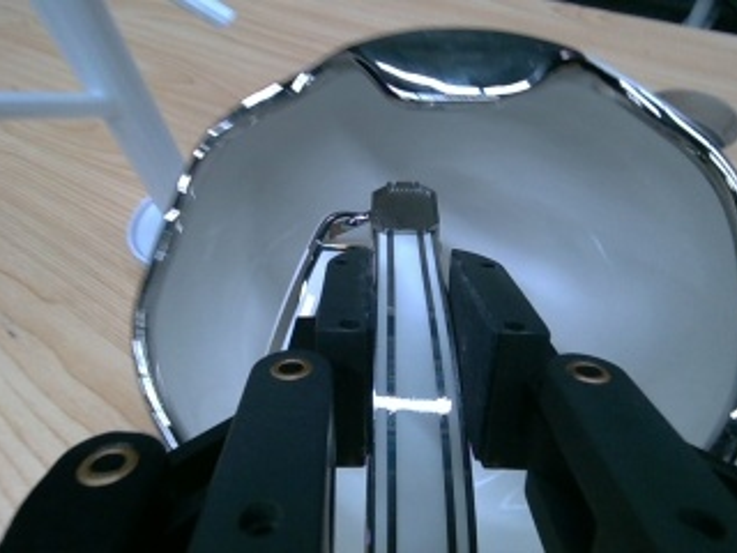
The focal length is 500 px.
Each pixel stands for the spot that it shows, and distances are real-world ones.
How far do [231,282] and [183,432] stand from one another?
47 mm

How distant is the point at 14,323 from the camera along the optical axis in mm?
228

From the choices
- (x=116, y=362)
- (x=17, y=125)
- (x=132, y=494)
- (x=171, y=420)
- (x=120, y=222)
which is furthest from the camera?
(x=17, y=125)

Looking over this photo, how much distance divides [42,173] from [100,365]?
0.146 m

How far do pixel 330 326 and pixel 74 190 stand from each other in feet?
0.853

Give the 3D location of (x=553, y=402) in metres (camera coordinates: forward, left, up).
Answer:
(0.068, -0.025, -0.017)

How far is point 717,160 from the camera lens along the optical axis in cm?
9.6

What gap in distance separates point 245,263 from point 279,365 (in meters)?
0.076

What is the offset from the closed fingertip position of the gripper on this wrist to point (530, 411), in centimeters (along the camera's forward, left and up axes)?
(-3.5, -1.6, -1.4)

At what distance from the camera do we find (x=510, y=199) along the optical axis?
0.139 m

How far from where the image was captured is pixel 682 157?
0.101 meters

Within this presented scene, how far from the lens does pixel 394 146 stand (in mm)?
133

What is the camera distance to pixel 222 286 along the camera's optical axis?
136 millimetres

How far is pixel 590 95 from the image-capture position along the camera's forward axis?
106 mm

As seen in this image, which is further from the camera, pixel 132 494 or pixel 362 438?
pixel 362 438

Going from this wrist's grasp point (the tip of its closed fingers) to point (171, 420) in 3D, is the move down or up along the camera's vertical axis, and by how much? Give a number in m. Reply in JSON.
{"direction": "down", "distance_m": 0.023}

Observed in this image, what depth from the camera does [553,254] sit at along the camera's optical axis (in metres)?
0.139

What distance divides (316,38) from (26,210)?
207 mm

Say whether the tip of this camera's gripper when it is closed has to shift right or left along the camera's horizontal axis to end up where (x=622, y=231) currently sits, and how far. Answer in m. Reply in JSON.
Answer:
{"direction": "right", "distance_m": 0.052}

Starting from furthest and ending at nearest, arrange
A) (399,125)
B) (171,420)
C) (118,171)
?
1. (118,171)
2. (399,125)
3. (171,420)

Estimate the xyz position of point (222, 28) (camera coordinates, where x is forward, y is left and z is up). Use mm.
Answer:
(359, 105, 178)

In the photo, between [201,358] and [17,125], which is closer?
[201,358]

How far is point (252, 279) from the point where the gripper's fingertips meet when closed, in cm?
4.9

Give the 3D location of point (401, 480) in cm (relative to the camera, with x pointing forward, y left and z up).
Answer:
(7.3, -0.5, -3.0)

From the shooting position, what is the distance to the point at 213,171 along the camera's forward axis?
0.409 feet

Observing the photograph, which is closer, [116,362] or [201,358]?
[201,358]

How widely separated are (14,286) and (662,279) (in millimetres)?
269
